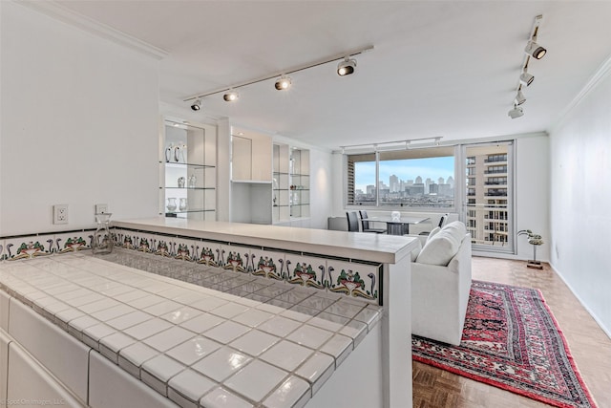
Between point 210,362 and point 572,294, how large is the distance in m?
4.60

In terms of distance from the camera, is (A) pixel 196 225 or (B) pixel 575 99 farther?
(B) pixel 575 99

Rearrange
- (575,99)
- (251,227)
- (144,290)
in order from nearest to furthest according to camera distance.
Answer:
(144,290) < (251,227) < (575,99)

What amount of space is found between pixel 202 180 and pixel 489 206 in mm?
5583

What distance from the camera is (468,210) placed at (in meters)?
6.12

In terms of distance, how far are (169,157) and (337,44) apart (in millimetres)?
2430

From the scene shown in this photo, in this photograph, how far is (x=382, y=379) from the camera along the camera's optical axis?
3.29ft

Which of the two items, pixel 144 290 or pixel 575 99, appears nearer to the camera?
pixel 144 290

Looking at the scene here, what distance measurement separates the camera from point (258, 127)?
4770mm

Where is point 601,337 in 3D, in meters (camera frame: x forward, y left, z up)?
(2.50, -2.54, -1.15)

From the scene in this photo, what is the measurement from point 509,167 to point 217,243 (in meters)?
6.25

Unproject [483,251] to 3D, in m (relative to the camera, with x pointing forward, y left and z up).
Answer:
(5.95, -3.64, -0.98)

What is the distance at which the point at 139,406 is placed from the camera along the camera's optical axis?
67 cm

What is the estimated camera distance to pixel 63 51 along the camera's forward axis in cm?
176

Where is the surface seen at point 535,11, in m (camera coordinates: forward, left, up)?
(1.76, -1.39, 1.16)

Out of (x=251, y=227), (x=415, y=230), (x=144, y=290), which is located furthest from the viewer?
(x=415, y=230)

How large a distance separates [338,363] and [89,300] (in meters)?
0.92

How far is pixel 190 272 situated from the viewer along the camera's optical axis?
138 cm

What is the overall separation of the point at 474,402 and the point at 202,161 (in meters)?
3.82

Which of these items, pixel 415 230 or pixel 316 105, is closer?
pixel 316 105

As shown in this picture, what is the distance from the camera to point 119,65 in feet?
6.65

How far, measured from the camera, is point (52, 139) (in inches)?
67.0

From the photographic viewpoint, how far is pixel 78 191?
1.81 metres
